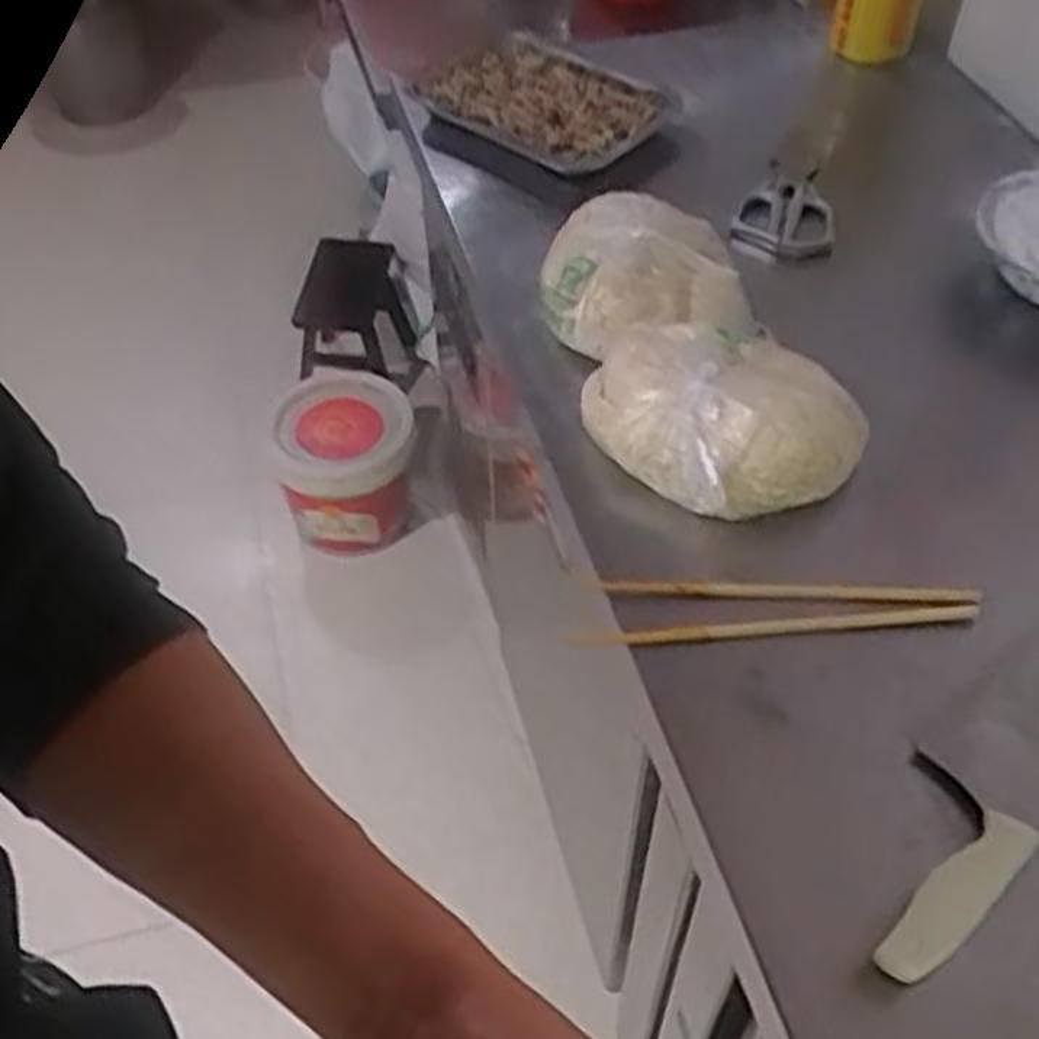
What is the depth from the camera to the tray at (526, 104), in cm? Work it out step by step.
Opposite edges: (446, 64), (640, 145)
Actual size across the line of sight ≈ 20.0 cm
Apparent size = √((640 − 446)² + (145 − 64)²) = 210 px
Focal length ≈ 1100 px
Distance = focal length × actual size / apparent size = 1100 × 20.0 / 210 = 104.8 cm
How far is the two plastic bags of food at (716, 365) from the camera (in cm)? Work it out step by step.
Opposite edges: (577, 208), (819, 502)
Actual size across the line of sight ≈ 28.5 cm
Apparent size = √((819 − 577)² + (502 − 208)²) = 381 px
Distance = focal length × actual size / apparent size = 1100 × 28.5 / 381 = 82.3 cm
